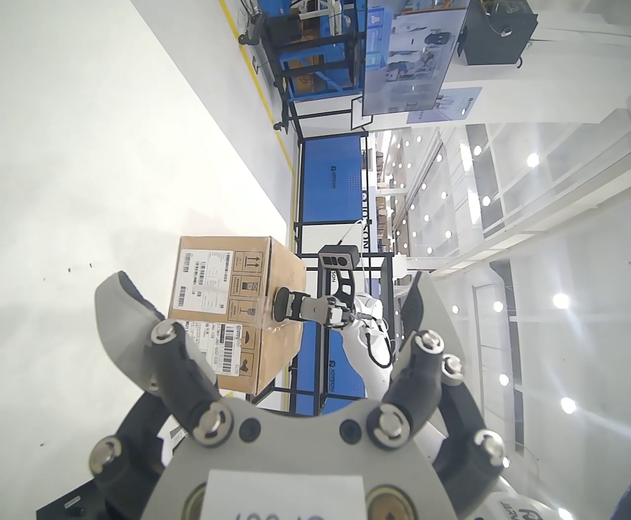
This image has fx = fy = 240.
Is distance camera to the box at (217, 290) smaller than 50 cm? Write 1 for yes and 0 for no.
1
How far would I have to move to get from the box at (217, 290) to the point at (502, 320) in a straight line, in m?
Roughly 5.549 m
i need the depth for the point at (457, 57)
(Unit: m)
Roughly 2.868 m
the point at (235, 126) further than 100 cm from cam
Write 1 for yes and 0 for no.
1
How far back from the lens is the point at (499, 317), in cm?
Roughly 426.9 cm
